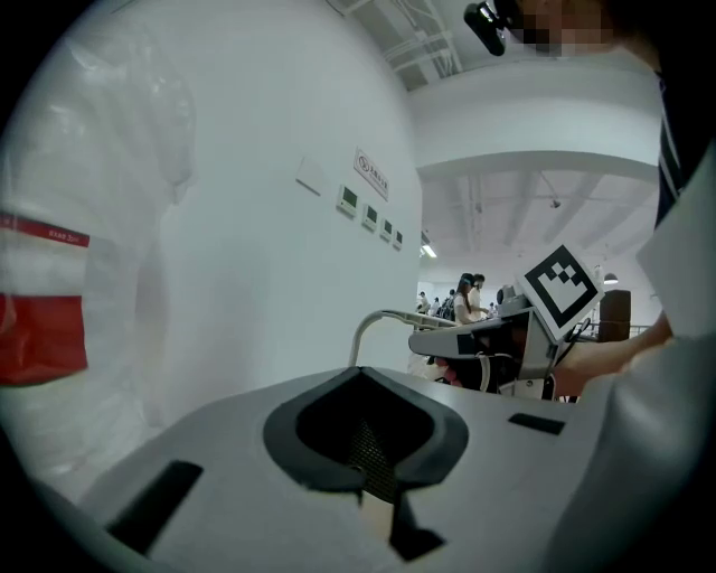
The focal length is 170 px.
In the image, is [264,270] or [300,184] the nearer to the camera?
[264,270]

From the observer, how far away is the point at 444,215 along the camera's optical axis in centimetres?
345.1

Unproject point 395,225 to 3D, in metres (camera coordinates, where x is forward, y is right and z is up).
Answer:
(0.830, 0.200, 0.309)

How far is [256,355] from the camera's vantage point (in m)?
0.33

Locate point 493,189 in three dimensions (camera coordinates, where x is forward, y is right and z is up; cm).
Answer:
(225.2, 241.6, 168.9)

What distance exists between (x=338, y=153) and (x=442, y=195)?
320.0 cm

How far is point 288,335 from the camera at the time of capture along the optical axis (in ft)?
1.30

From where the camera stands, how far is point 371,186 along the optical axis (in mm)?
649

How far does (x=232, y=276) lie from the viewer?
0.29 m

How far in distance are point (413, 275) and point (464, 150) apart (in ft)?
3.25

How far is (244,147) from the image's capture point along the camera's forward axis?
265 millimetres

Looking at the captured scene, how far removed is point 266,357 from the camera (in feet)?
1.15

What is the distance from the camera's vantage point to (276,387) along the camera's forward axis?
7.6cm

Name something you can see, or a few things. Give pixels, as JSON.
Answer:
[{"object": "handle", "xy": [367, 320]}]

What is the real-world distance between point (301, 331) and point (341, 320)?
15.9cm

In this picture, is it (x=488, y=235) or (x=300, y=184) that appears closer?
(x=300, y=184)

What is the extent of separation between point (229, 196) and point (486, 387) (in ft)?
1.64

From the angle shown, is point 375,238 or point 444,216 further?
point 444,216
